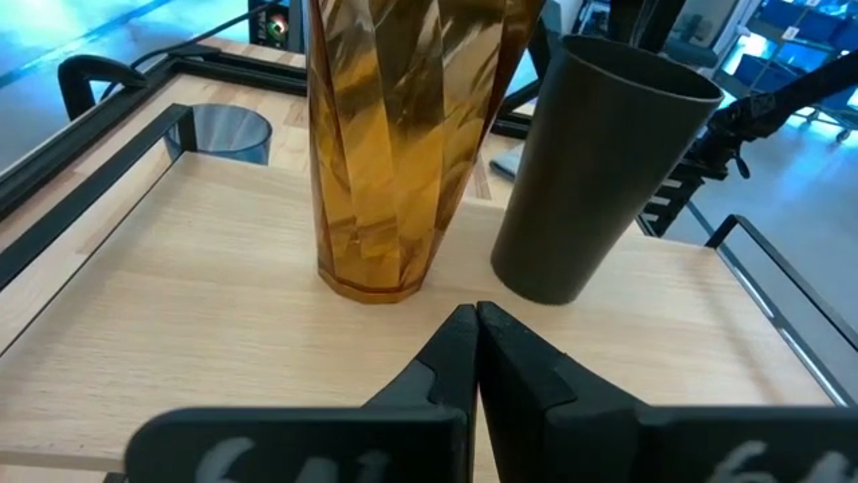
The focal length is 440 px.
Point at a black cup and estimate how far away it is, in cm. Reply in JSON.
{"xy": [589, 175], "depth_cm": 19.5}
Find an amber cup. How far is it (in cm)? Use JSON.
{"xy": [396, 148], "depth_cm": 16.4}
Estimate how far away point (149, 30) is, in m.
2.744
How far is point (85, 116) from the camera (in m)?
0.517
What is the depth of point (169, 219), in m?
0.240
